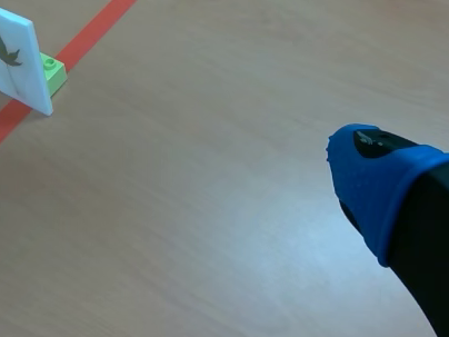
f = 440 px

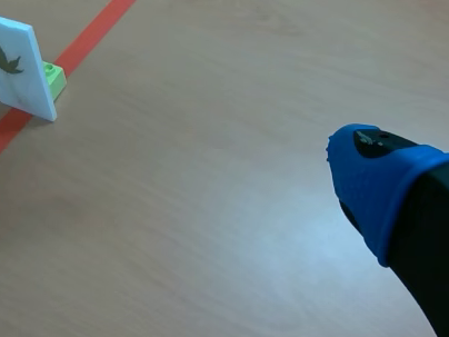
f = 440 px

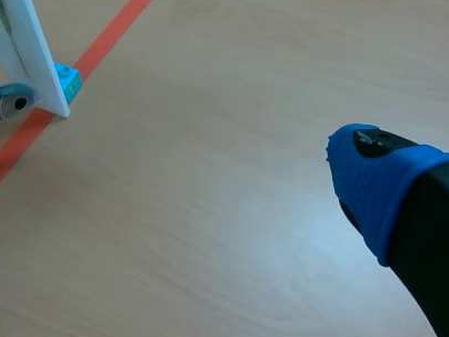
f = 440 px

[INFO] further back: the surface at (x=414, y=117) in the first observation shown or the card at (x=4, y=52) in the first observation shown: the surface at (x=414, y=117) in the first observation shown
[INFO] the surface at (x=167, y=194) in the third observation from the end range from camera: 12.7 inches
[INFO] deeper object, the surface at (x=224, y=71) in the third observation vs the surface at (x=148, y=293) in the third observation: the surface at (x=224, y=71) in the third observation
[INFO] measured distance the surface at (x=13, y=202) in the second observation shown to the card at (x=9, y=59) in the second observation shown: 4.0 inches
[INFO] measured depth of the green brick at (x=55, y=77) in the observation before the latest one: 12.9 inches
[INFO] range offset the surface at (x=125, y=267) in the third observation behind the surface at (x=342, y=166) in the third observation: 8.1 inches
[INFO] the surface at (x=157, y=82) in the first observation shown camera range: 14.4 inches
